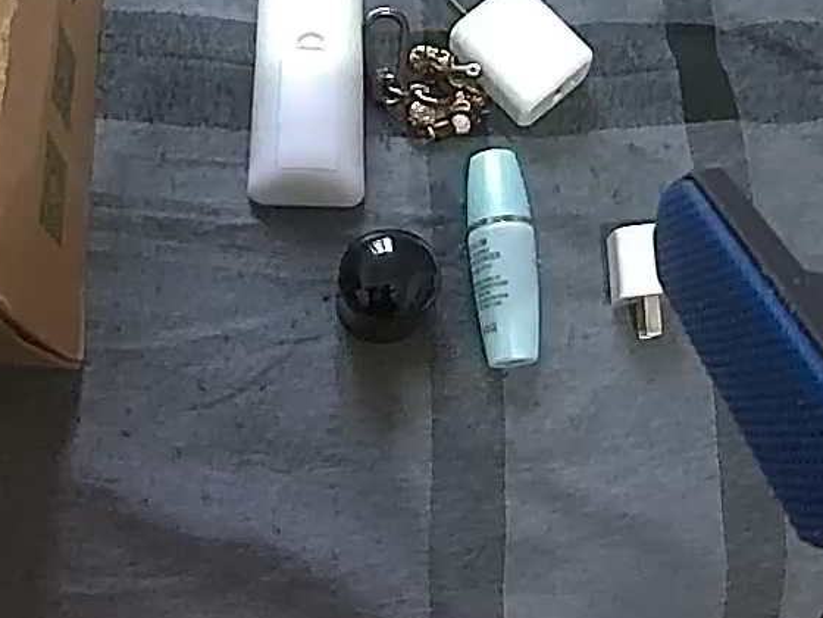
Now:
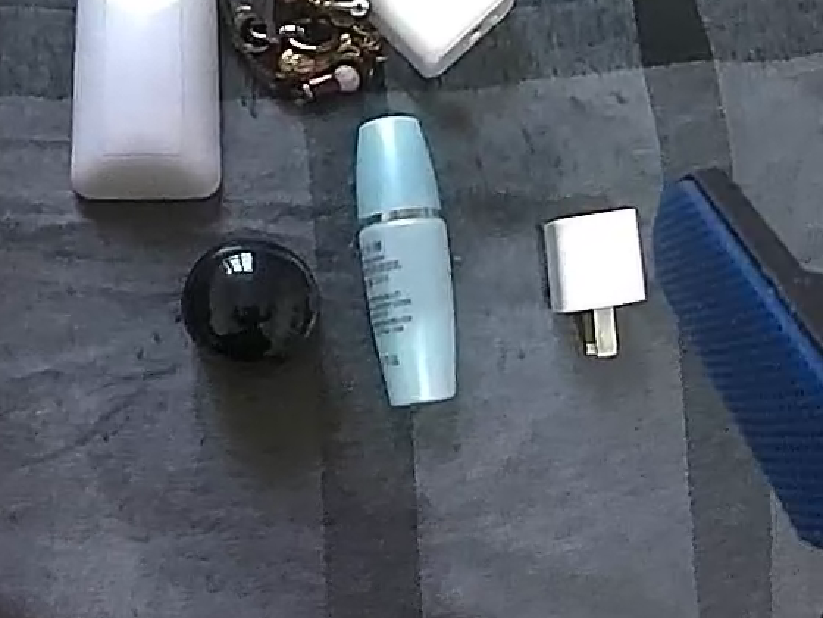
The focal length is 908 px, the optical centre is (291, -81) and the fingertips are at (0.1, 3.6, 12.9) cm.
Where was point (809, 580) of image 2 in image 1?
[811, 572]
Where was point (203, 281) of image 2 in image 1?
[354, 261]
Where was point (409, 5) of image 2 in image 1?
[509, 69]
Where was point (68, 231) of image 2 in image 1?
[241, 229]
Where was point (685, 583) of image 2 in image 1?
[714, 529]
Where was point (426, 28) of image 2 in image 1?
[522, 87]
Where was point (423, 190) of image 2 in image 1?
[519, 203]
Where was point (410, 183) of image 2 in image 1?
[509, 197]
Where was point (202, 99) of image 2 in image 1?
[352, 133]
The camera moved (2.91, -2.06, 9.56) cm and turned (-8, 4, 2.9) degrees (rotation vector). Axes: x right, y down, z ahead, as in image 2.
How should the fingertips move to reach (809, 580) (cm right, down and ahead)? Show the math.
In image 1: (811, 572)
Lens distortion: too large to triangulate
Depth ≈ 20.1 cm
Right of the camera ≈ 17.0 cm
Down from the camera ≈ 21.7 cm
From the fingertips = (right, down, depth) − fingertips = (17.0, 21.7, 20.1) − (0.1, 3.6, 12.9) = (16.9, 18.1, 7.2) cm
Is that point where the fingertips would close? no
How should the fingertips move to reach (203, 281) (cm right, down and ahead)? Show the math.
In image 1: (354, 261)
Lens distortion: large, but it mostly cancels out here
Without the rotation = (354, 261) rotated by (8, -4, -2.9) degrees = (303, 120)
Shift in y = 120 − 281 = -161 px
Pixels from centre = 120 − (-81) = 201 px
Depth = (focal length × move down − pixels from centre × move ahead) ÷ shift = (908 × (-2.06) − 201 × 9.56) ÷ (-161) = (-1870.48 − 1921.56) ÷ (-161) = -3792.04 ÷ (-161) = 23.6 cm
Right of the camera ≈ -2.4 cm
Down from the camera ≈ 10.0 cm
From the fingertips = (right, down, depth) − fingertips = (-2.4, 10.0, 23.6) − (0.1, 3.6, 12.9) = (-2.5, 6.4, 10.7) cm
Is that point where the fingertips would close? no
